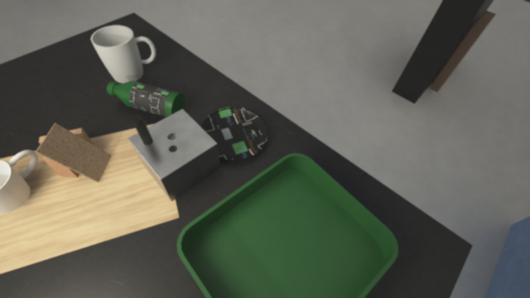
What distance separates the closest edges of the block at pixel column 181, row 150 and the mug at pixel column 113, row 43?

Approx. 217 mm

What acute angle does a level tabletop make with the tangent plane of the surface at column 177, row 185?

Approx. 90°

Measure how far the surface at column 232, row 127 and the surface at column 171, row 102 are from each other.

Approx. 134 mm

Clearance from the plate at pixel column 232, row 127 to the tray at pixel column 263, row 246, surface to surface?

Approx. 55 mm

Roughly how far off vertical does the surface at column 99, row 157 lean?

Approx. 34°

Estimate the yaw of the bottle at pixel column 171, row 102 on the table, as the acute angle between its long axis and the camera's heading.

Approx. 77°

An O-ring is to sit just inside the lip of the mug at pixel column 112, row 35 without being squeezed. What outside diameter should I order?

Approx. 79 mm

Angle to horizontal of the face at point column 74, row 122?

Approx. 0°

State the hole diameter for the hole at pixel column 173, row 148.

Approx. 14 mm

